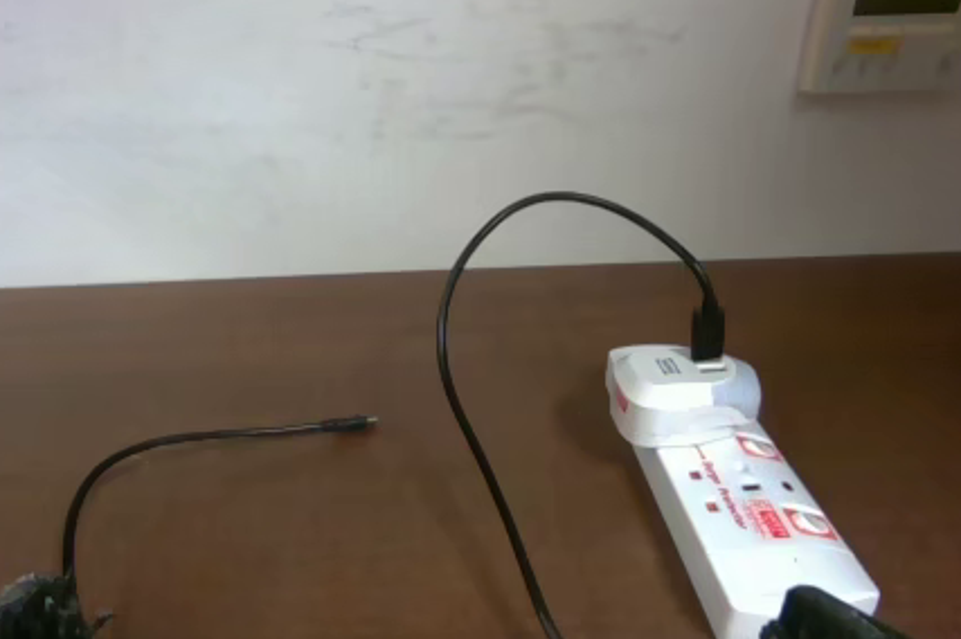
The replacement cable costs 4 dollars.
How far past the fingertips, in the pointing direction, is the charger seen at (442,338)? Answer in meters.
Answer:
0.344 meters
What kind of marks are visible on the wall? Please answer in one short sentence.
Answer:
The wall bears faint, dark smudges and scuff marks.
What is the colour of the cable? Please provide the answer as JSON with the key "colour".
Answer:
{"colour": "black"}
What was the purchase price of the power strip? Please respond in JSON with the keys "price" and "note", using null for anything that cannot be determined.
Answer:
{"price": null, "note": "The purchase price cannot be determined from the photo."}
Please say distance from gripper finger tip until the socket seen at (752,518). Answer in meters.
Answer:
0.265 meters
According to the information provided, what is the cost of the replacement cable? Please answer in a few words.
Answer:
4 dollars
